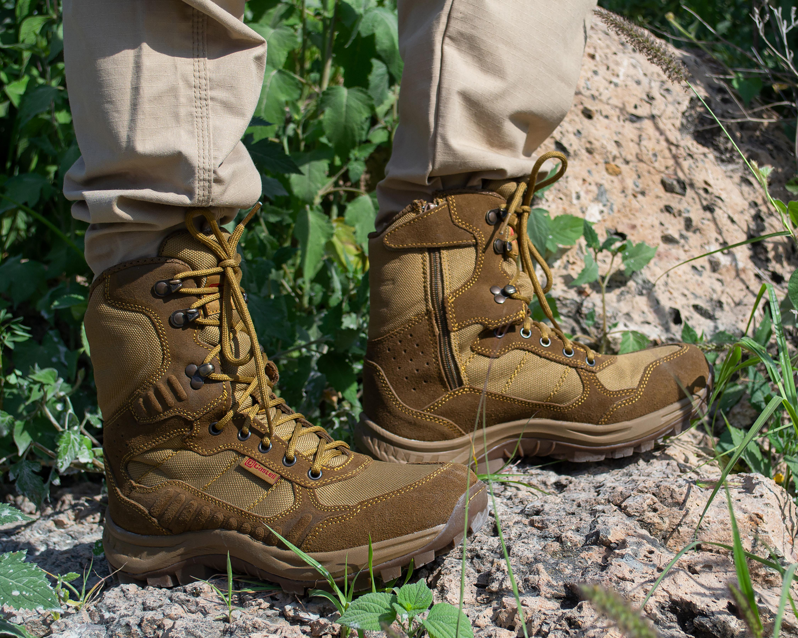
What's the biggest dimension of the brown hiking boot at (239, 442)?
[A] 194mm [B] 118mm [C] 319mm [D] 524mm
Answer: C
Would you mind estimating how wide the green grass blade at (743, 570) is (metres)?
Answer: 0.007m
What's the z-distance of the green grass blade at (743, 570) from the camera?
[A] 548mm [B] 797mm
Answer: A
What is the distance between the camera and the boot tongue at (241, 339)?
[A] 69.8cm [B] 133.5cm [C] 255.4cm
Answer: A
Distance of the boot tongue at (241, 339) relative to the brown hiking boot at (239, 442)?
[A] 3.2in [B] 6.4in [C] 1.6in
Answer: A
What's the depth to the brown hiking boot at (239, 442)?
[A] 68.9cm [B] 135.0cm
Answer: A
